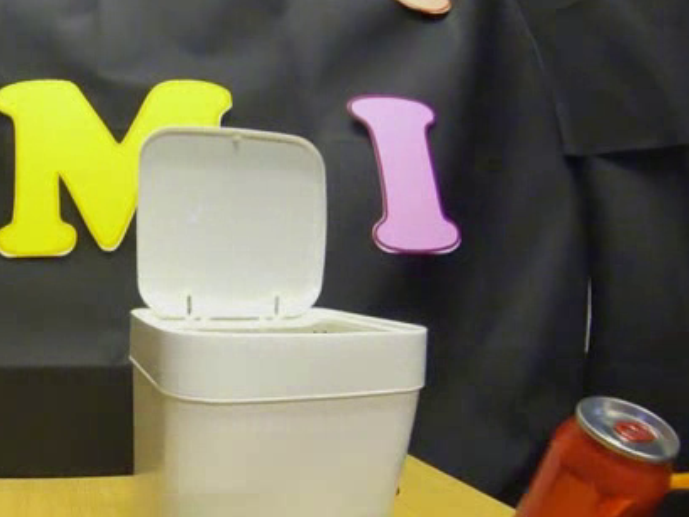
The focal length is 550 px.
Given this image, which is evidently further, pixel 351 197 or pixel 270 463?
pixel 351 197

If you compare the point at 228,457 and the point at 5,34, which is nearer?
the point at 228,457

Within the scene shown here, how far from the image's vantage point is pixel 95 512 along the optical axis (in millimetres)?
481

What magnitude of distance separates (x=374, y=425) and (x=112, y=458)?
1.468 feet

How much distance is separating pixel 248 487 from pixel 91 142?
56.4 centimetres

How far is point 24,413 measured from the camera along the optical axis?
540mm

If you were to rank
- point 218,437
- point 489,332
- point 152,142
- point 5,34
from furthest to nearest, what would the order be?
point 489,332 > point 5,34 > point 152,142 > point 218,437

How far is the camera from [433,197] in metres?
0.893

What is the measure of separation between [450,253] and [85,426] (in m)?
0.646

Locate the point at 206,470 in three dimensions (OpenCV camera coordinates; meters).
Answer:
(-0.072, 0.136, 0.277)

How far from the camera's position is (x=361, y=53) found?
3.033 feet

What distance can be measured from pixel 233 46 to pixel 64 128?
326mm

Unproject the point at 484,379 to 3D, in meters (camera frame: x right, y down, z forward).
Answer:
(0.249, 0.204, 0.878)

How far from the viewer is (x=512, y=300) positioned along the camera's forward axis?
91.6cm

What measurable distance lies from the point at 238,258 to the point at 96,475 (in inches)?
15.55

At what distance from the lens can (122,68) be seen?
69.5 cm

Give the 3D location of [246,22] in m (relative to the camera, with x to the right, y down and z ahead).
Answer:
(-0.108, -0.445, 0.829)

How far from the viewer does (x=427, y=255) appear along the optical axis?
88.8 centimetres

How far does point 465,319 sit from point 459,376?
0.338ft

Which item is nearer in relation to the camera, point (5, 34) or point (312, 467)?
point (312, 467)

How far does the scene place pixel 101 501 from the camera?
1.699 ft

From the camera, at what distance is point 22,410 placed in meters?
0.539

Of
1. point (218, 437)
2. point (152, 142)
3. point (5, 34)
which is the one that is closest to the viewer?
point (218, 437)
